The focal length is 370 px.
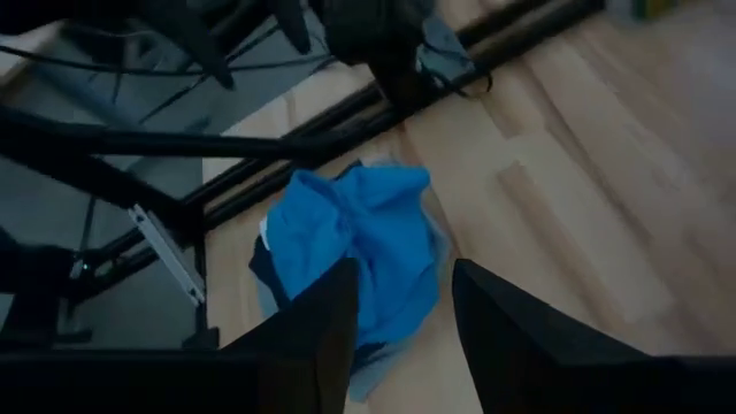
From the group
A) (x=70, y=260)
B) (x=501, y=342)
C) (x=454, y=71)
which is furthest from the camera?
(x=70, y=260)

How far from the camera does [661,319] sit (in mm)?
282

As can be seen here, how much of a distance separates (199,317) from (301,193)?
27.7 cm

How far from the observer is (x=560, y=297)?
0.318m

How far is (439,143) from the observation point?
440mm

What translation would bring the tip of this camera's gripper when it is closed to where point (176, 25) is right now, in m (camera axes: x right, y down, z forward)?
(-0.087, -0.091, 0.037)

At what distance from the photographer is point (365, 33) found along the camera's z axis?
36.3 cm

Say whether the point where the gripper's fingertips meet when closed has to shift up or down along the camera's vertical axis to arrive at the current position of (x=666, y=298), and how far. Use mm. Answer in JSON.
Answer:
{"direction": "down", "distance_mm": 50}

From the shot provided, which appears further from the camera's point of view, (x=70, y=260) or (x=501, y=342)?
(x=70, y=260)

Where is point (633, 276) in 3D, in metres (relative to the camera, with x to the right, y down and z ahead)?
(0.213, 0.054, 0.301)

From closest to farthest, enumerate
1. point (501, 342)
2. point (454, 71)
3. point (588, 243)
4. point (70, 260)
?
point (501, 342), point (588, 243), point (454, 71), point (70, 260)

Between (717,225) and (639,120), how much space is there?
0.379 feet

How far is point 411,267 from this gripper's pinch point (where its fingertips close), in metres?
0.204

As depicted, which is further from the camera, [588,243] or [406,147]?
[406,147]

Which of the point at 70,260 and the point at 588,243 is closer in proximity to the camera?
the point at 588,243

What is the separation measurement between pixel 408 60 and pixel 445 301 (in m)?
0.262

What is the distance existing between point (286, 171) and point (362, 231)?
0.776 feet

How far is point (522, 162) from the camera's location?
1.262 feet

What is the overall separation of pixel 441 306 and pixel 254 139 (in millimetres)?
292

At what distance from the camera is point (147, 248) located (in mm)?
568

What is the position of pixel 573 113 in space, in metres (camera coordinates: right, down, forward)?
(0.208, -0.099, 0.383)

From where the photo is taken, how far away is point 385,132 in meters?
0.484

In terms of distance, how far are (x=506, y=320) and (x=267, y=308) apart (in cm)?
36.6

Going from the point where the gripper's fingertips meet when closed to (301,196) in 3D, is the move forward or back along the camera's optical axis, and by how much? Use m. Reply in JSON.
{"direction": "forward", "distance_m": 0.216}

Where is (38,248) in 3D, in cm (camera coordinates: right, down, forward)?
(-48.2, 5.7, 53.7)

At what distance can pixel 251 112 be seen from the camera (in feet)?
2.056

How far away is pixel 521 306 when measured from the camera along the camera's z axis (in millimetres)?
75
